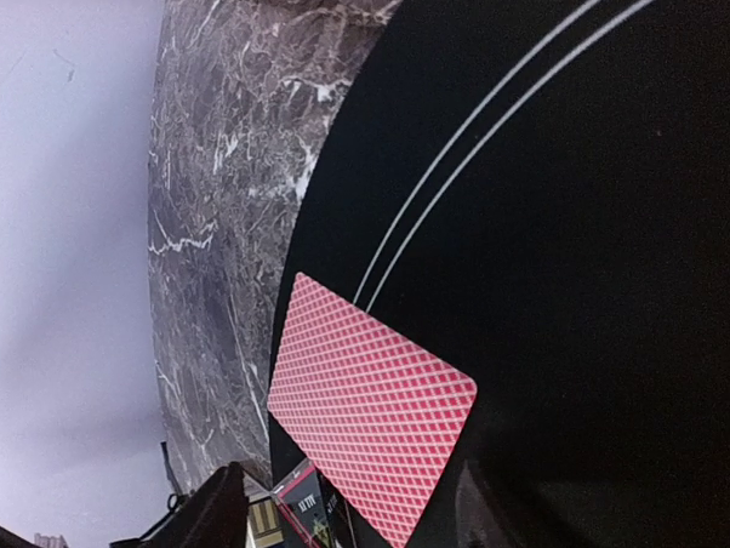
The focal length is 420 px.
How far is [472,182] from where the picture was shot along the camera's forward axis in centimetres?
9.4

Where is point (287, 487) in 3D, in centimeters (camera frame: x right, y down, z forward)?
(-3.5, 9.8, 17.1)

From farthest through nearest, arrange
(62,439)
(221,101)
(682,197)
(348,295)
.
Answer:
(62,439) > (221,101) > (348,295) > (682,197)

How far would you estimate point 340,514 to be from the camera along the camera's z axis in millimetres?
147

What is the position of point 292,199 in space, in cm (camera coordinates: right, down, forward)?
(-2.9, -3.0, 16.5)

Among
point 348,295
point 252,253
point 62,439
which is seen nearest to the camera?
point 348,295

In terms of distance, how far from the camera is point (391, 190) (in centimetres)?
11.6

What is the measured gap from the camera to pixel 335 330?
0.140 m

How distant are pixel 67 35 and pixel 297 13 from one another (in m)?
0.454

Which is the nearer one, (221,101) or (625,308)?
(625,308)

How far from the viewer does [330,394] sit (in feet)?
0.456

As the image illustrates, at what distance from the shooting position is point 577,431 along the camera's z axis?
0.075 m

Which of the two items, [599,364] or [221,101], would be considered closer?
[599,364]

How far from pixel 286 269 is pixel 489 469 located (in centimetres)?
11.0

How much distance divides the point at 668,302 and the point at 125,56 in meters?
0.596

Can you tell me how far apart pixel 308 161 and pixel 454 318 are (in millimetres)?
87

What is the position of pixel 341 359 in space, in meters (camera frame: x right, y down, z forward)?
(-0.008, 0.028, 0.136)

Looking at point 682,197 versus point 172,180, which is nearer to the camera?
point 682,197

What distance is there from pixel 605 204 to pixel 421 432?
0.075 metres

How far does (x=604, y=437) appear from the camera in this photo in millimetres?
70

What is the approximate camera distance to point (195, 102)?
0.903 feet

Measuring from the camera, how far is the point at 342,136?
0.131 meters
